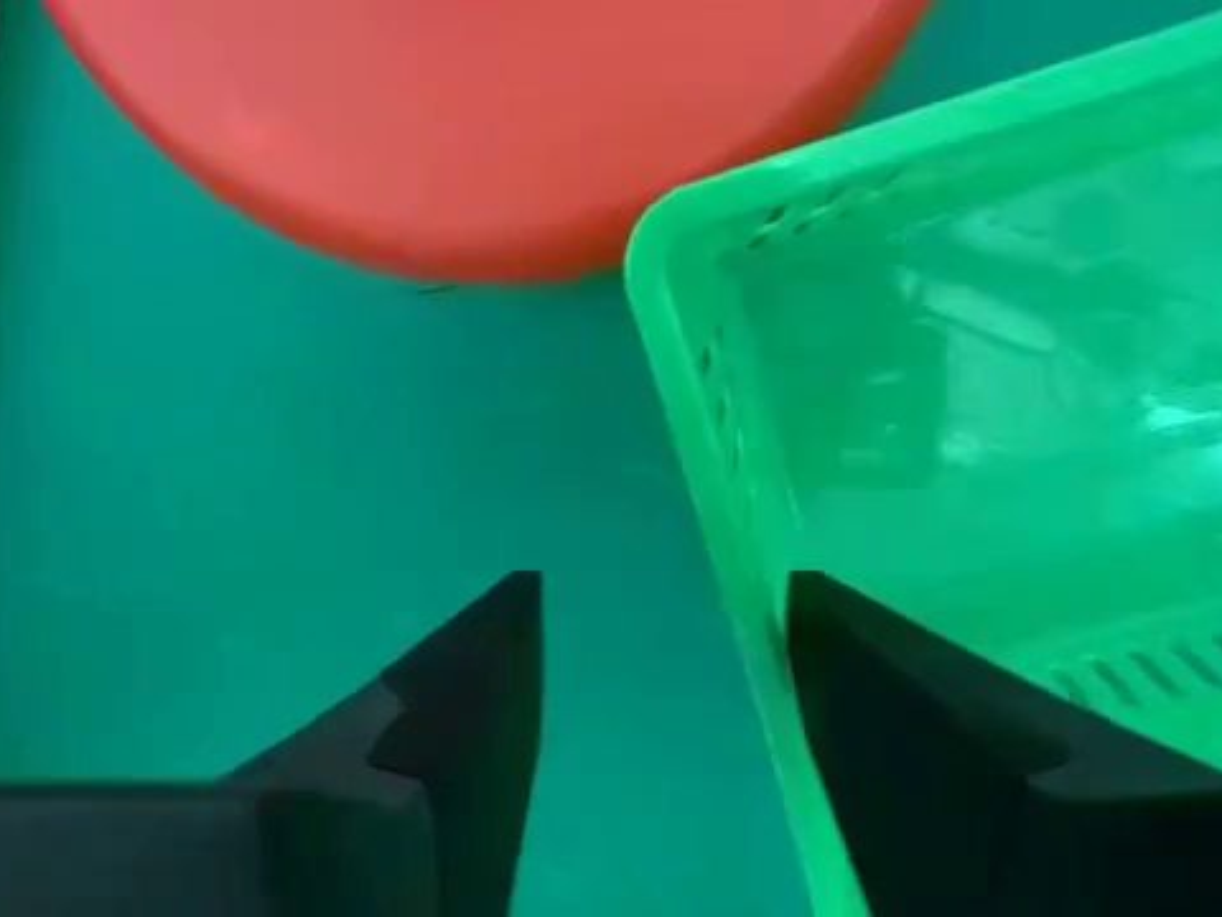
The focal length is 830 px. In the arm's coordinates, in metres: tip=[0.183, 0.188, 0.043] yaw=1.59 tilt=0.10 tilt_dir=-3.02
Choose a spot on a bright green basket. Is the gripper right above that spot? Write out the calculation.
Bright green basket: at (1039, 383)
Going straight down, the gripper lands at: (644, 503)
Error right in the image: about 0.069 m
Error up in the image: about 0.024 m
Image right, in the arm's axes = (cos(yaw), sin(yaw)) = (cos(1.59), sin(1.59)) = (-0.019, 1.000)
Image up, in the arm's axes = (-sin(yaw), cos(yaw)) = (-1.000, -0.019)
Move = error right * image right + error up * image up = 0.069 * (-0.019, 1.000) + 0.024 * (-1.000, -0.019) = (-0.025, 0.069) m
Goal = tip + move = (0.183, 0.188) + (-0.025, 0.069) = (0.158, 0.257) m
Distance to move = sqrt((-0.025)^2 + 0.069^2) = 0.073 m
Lined up (within 0.02 m)? 0.073 >= 0.02, so no
